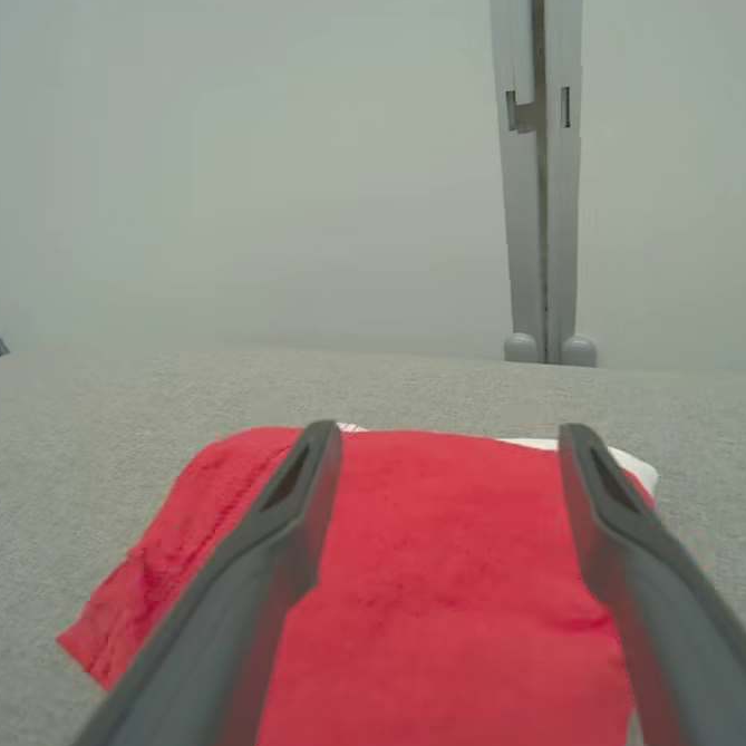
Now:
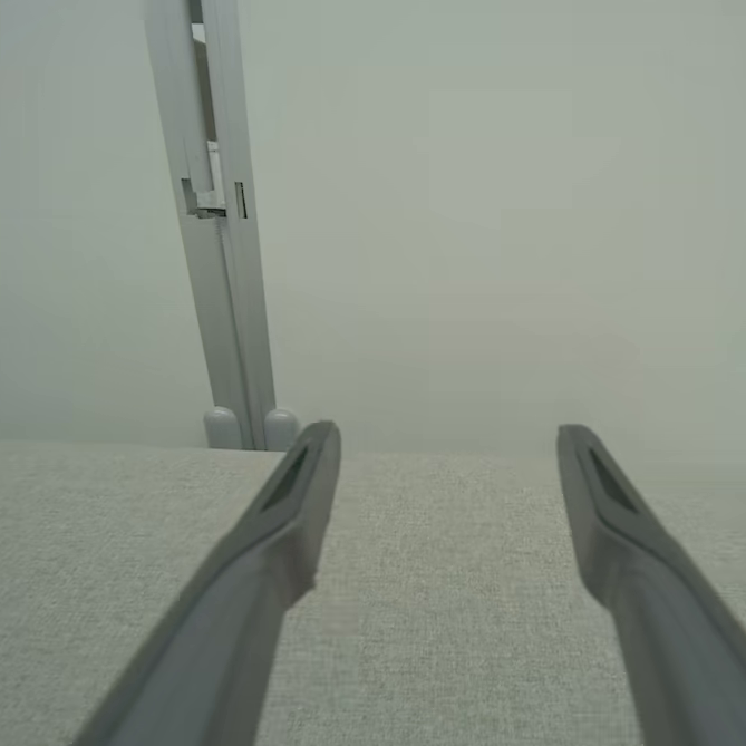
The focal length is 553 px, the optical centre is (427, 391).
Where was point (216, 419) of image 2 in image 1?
[516, 345]
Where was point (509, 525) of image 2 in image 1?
out of view
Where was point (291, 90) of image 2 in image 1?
out of view
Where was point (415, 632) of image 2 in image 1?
out of view
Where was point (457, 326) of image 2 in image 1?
out of view
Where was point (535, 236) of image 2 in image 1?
out of view
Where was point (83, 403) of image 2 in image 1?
[391, 327]
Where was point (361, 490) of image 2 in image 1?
out of view
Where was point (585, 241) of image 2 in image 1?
out of view
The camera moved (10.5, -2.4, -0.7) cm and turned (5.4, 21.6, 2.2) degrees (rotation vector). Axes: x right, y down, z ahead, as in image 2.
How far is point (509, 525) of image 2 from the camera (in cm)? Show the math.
Match in image 1: out of view, so can't triangulate
Depth ≈ 31.9 cm
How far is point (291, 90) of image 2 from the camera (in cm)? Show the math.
Match in image 1: out of view, so can't triangulate
Depth ≈ 51.1 cm
